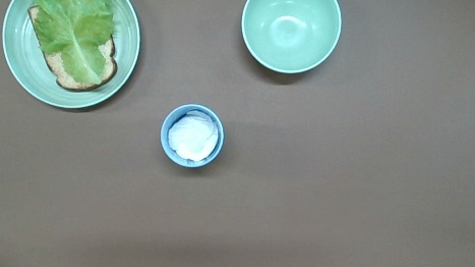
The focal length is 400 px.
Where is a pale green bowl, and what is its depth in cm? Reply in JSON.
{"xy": [290, 13], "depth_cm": 57.1}
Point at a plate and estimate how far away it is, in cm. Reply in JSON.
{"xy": [23, 56], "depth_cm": 57.6}
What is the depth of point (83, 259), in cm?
61.2
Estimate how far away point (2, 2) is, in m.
0.59
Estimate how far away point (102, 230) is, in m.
0.61
